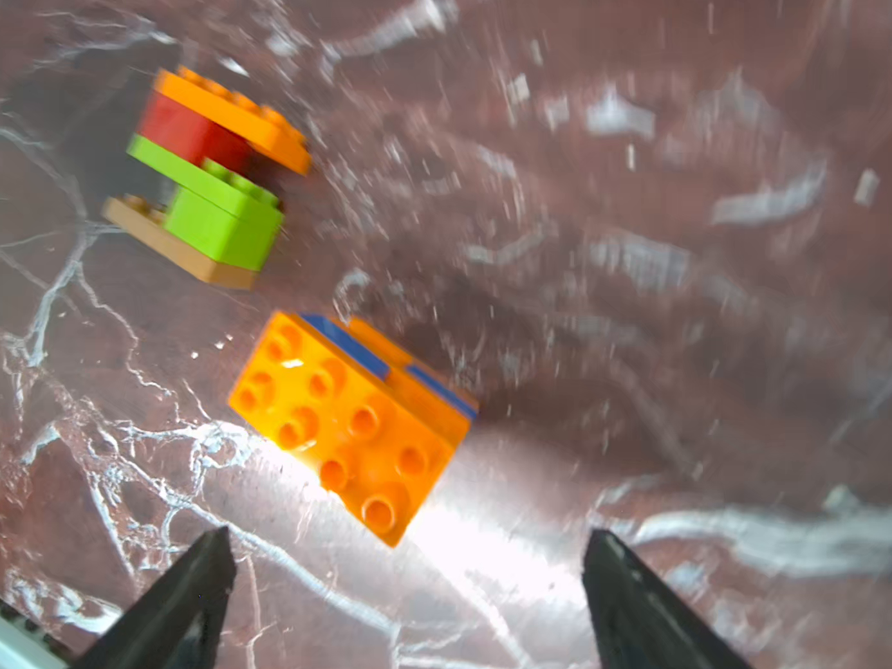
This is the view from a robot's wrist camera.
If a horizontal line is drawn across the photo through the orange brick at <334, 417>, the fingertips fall below it.
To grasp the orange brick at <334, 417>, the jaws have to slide left.
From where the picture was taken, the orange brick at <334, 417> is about 0.122 meters away.
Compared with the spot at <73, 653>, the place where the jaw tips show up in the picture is higher.
